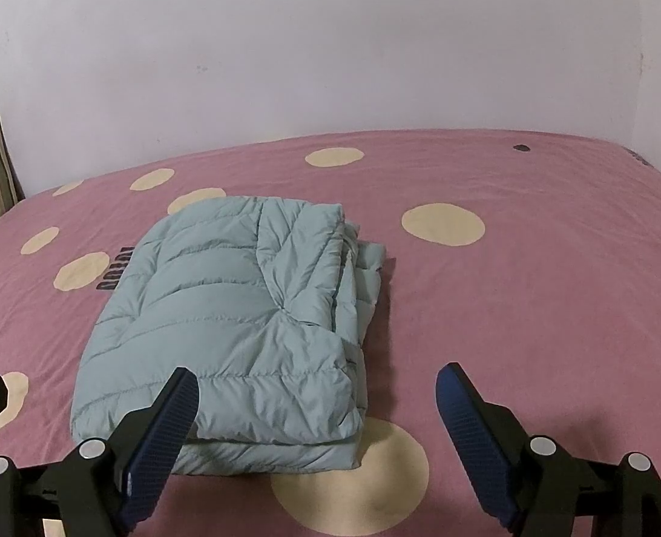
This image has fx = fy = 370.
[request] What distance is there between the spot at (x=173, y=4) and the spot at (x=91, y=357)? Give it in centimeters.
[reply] Straight-line distance, the spot at (x=173, y=4) to the spot at (x=91, y=357): 69.9 centimeters.
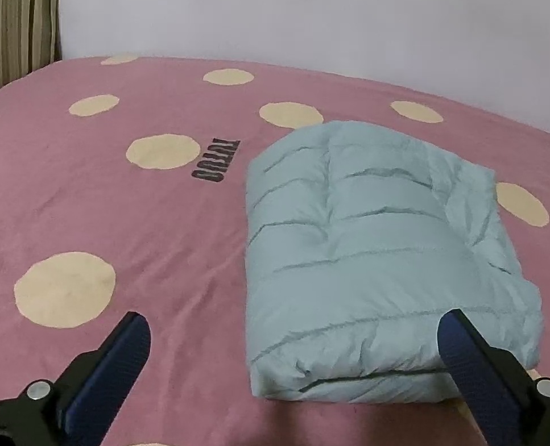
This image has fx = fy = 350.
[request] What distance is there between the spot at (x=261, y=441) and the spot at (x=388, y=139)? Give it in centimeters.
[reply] Straight-line distance, the spot at (x=261, y=441) to the spot at (x=388, y=139): 33.4 centimeters.
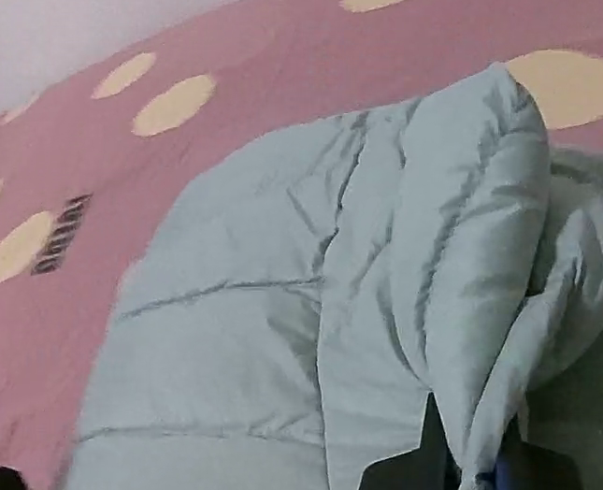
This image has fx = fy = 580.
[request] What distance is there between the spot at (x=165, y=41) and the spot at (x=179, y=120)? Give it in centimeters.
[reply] Straight-line distance, the spot at (x=165, y=41) to the spot at (x=179, y=120): 24.6 centimeters.
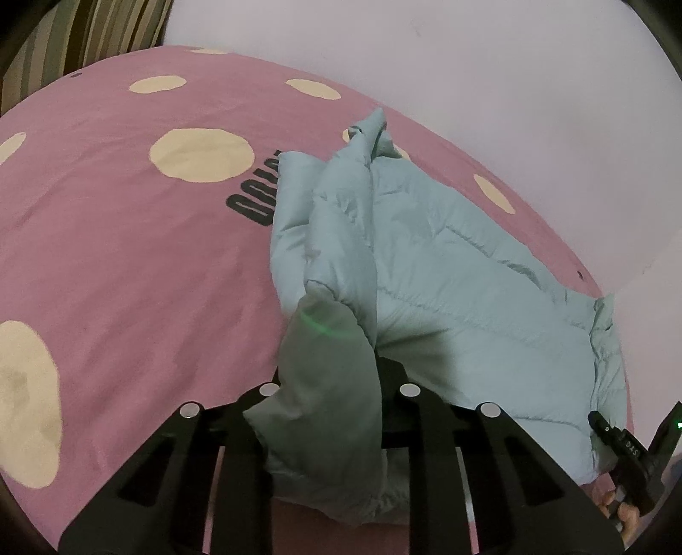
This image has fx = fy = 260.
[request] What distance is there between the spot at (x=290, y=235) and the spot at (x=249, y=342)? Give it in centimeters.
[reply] Straight-line distance, the spot at (x=290, y=235) to the spot at (x=249, y=342): 6.7 centimeters.
